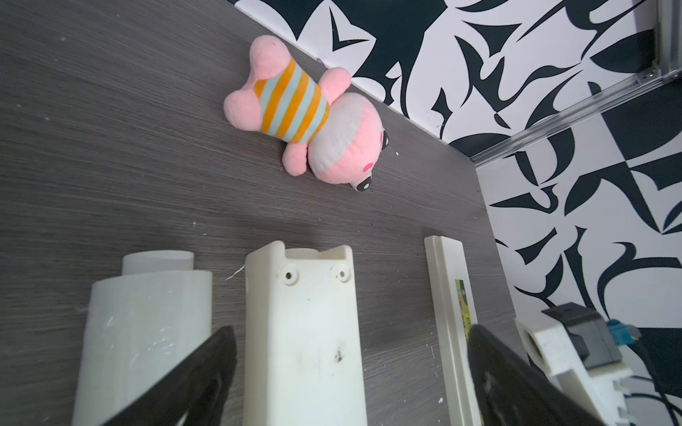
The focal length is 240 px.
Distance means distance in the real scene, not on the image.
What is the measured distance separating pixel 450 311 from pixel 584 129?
653 millimetres

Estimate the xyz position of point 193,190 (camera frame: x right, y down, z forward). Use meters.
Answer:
(-0.145, -0.014, 0.228)

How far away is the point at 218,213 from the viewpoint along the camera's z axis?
23.6cm

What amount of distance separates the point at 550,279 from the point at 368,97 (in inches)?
25.52

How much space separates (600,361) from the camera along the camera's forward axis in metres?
0.166

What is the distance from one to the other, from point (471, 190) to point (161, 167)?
0.731 metres

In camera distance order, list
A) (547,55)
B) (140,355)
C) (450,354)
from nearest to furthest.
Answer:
(140,355), (450,354), (547,55)

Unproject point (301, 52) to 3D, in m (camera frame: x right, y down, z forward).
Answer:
(-0.074, -0.244, 0.402)

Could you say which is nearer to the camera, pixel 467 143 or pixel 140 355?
pixel 140 355

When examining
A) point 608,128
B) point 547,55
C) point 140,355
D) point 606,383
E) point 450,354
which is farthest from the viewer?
point 608,128

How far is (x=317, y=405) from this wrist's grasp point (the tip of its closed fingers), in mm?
111

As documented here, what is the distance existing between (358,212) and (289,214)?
11.5 centimetres

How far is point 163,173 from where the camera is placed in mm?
216

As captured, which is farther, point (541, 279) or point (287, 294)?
point (541, 279)

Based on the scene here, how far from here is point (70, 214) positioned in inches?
6.71

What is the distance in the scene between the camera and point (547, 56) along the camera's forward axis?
512mm

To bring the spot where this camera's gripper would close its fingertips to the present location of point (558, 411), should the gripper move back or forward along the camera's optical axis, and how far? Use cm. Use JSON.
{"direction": "back", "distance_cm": 3.8}

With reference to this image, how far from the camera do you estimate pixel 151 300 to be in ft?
0.454

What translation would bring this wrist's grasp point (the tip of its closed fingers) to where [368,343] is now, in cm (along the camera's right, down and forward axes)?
(2.8, 11.1, 20.3)

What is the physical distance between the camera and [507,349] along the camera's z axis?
0.079 meters

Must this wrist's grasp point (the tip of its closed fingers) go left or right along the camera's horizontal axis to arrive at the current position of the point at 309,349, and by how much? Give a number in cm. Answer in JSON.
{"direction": "left", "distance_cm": 2.7}

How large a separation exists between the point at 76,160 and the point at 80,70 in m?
0.080

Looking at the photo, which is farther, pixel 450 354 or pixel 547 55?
pixel 547 55

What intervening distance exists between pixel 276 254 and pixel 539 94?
2.466 feet

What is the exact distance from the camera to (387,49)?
45.5 cm

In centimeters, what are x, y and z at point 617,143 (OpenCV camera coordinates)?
(68.6, -14.8, 59.8)

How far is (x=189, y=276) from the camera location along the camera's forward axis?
0.157 metres
